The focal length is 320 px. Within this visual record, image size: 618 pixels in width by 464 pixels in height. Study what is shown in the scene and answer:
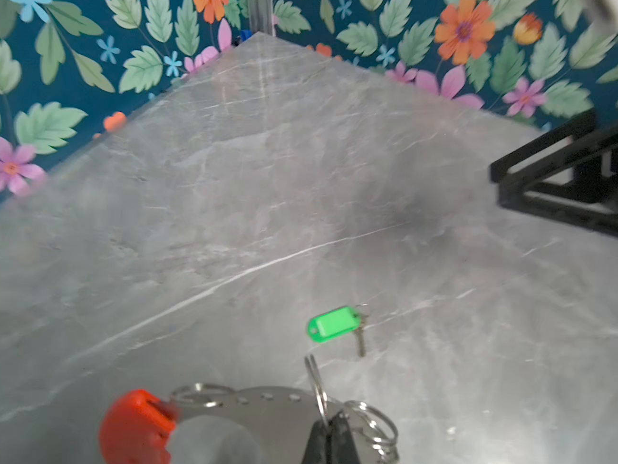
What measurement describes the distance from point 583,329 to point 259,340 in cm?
30.9

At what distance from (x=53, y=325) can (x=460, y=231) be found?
401mm

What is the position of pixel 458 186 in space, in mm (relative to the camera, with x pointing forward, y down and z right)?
(395, -53, 189)

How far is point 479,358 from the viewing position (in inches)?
10.53

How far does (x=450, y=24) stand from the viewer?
513 mm

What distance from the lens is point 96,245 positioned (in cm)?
33.1

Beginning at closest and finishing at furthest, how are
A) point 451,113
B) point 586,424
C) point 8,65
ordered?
1. point 586,424
2. point 8,65
3. point 451,113

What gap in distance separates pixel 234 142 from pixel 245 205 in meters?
0.106

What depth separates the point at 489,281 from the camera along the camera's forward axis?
314mm

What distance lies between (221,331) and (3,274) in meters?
0.208

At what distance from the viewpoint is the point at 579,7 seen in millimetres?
429

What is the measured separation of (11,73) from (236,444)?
40.7 cm

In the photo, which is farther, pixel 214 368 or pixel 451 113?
pixel 451 113

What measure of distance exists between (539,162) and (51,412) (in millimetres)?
362

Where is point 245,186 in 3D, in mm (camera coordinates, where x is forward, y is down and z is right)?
(384, -48, -73)

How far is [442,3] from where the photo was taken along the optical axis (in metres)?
0.501

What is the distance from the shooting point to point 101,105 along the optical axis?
448 mm

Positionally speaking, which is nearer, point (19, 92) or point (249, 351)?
point (249, 351)

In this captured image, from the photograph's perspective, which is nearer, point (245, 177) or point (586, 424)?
point (586, 424)

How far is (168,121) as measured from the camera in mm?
450

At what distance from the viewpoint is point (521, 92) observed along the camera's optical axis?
52.2cm

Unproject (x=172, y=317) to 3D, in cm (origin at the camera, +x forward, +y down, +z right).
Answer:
(28.7, 7.2, -11.9)

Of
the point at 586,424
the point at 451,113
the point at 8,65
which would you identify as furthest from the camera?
the point at 451,113
